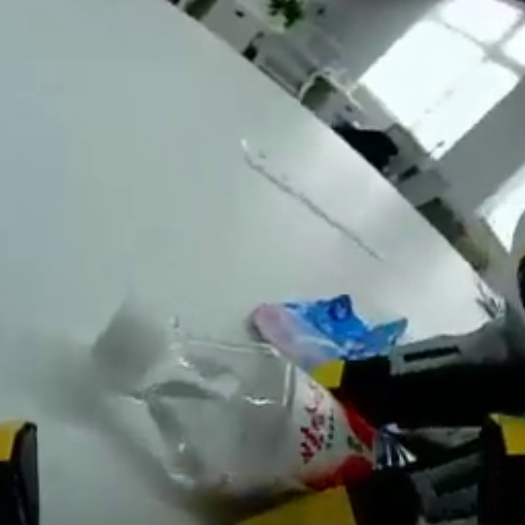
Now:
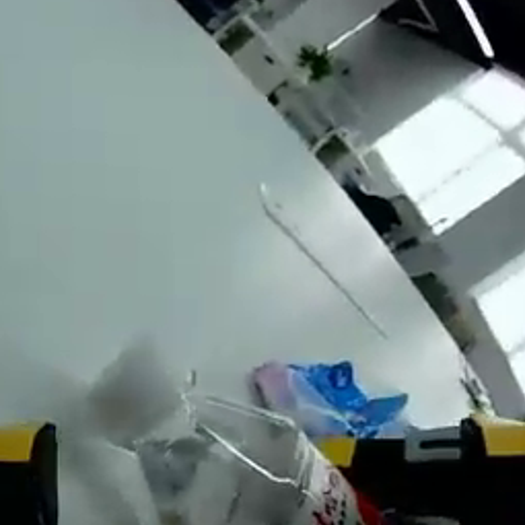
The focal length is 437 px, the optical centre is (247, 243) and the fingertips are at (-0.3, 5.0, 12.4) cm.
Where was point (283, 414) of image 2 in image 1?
[270, 345]
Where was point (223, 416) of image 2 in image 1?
[214, 355]
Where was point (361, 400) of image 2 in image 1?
[362, 329]
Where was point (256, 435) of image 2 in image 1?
[245, 368]
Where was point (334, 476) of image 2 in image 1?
[319, 394]
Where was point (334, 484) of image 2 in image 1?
[319, 401]
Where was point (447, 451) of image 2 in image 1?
[430, 362]
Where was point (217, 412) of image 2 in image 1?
[208, 352]
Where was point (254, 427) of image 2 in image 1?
[243, 361]
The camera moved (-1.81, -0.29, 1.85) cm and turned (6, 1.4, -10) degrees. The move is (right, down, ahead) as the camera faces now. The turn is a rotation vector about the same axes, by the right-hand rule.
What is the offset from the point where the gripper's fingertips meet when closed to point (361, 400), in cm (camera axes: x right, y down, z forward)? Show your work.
Same point in image 1: (362, 329)
Lens distortion: too large to triangulate
Depth by eye ~ 29.8 cm
Right of the camera ~ 8.4 cm
Down from the camera ~ 11.5 cm
From the fingertips = (right, down, depth) - fingertips = (8.4, 11.5, 29.8) - (-0.3, 5.0, 12.4) = (8.7, 6.5, 17.4) cm
Would the fingertips close on that exact spot? no
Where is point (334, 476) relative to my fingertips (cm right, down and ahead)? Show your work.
Same point in image 1: (319, 394)
Lens distortion: too large to triangulate
Depth by eye ~ 13.4 cm
Right of the camera ~ 3.0 cm
Down from the camera ~ 8.1 cm
From the fingertips = (right, down, depth) - fingertips = (3.0, 8.1, 13.4) - (-0.3, 5.0, 12.4) = (3.3, 3.1, 1.0) cm
Would the fingertips close on that exact spot? no
